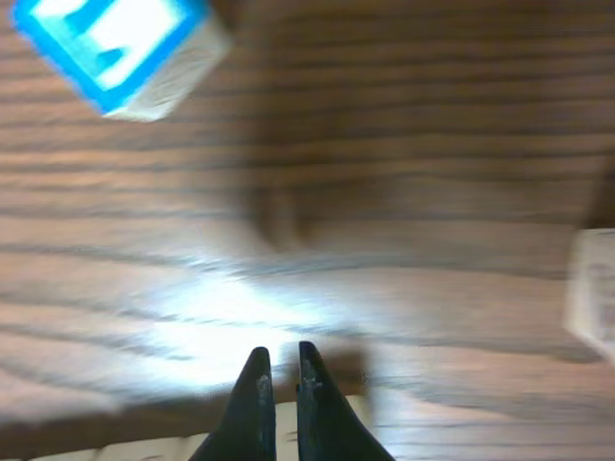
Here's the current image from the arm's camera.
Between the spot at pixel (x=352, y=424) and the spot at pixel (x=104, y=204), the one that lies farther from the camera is the spot at pixel (x=104, y=204).
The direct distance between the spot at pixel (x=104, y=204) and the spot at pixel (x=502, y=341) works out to 0.128m.
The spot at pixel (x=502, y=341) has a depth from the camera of 0.131m.
